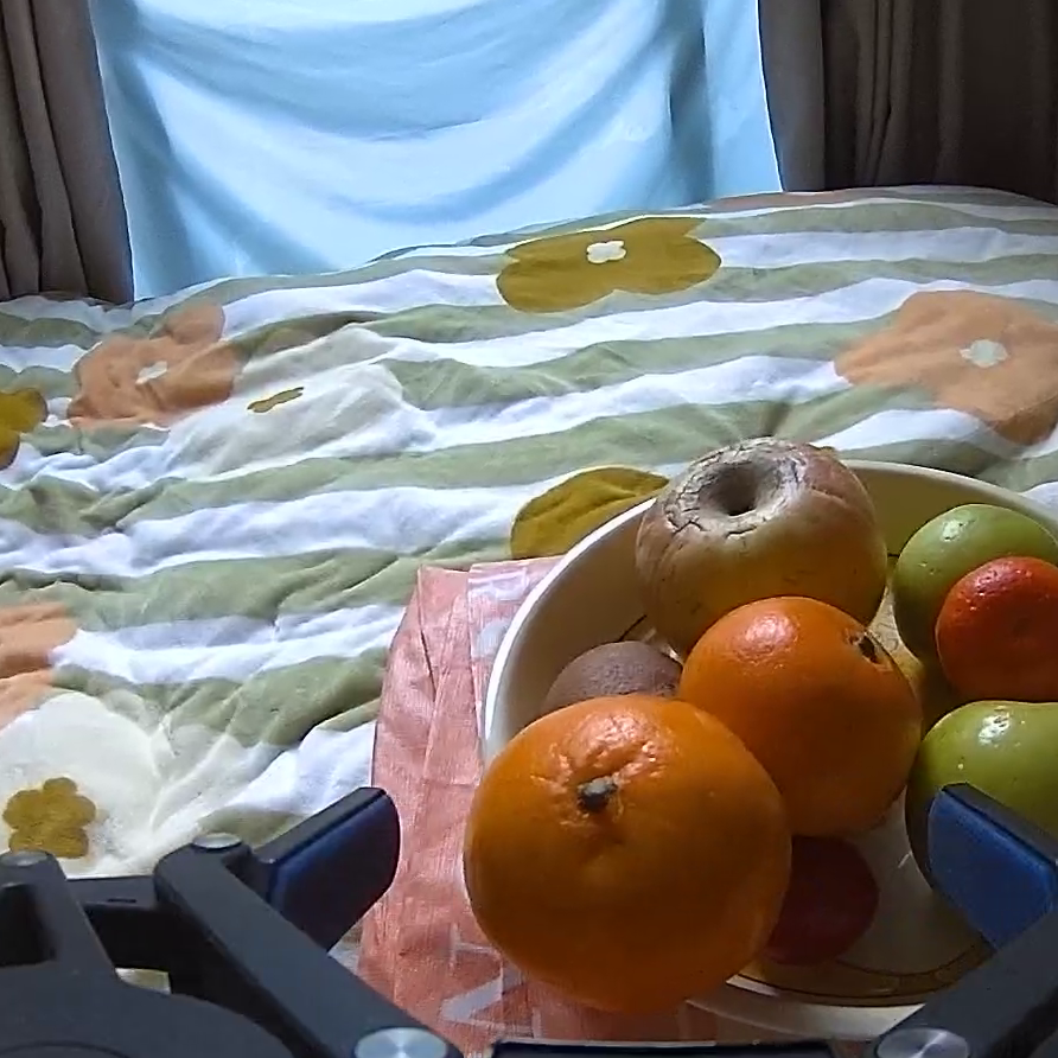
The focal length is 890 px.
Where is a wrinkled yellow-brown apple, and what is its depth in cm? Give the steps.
Location: (759, 545)
Opposite edges: (635, 561), (877, 519)
Size in the image = sqrt((877 - 635)**2 + (561 - 519)**2) = 246 px
Physical size ~ 6.7 cm
Distance from the camera = focal length * physical size / size in the image = 890 * 6.7 / 246 = 24.2 cm
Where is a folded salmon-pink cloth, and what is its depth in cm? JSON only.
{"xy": [433, 722], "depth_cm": 25.7}
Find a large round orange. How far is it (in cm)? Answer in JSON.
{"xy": [629, 853], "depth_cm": 13.8}
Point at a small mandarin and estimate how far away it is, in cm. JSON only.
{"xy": [1014, 628], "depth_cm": 19.7}
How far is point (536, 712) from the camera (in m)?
0.23
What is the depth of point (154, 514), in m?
0.74
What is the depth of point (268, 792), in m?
0.47
